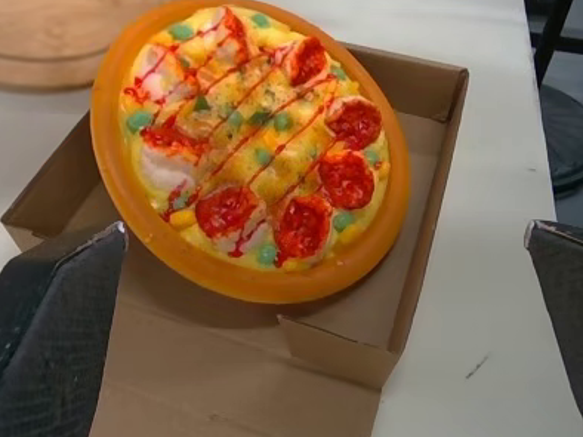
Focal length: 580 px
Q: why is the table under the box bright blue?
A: the table isn't blue, it's white.
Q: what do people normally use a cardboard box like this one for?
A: it's normally used for holding and carrying food like pizza.
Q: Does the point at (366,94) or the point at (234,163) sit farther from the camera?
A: The point at (366,94).
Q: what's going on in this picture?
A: a robot's gripper is over a white table where a toy-looking pizza with an orange rim sits tilted in an open cardboard box.
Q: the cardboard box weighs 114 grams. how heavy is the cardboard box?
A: 114 grams
